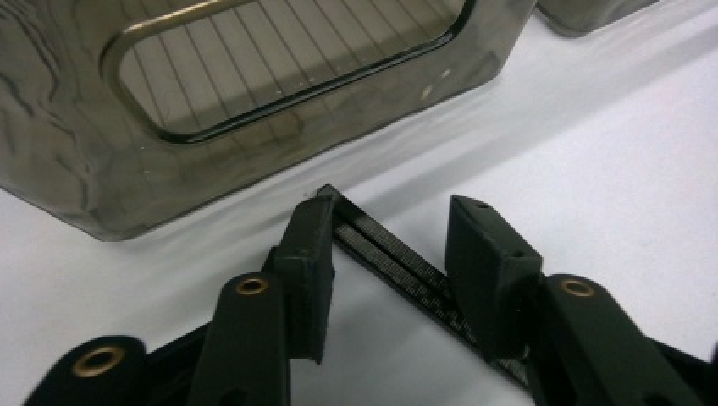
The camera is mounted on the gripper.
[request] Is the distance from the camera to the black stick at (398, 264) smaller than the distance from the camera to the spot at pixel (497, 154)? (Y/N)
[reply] Y
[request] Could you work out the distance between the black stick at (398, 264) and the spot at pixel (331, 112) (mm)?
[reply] 48 mm
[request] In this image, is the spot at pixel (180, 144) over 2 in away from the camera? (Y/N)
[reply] Y
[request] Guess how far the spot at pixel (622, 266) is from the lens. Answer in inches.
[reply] 4.4 in
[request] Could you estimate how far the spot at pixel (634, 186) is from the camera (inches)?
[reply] 4.8 in
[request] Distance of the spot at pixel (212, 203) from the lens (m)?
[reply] 0.118 m
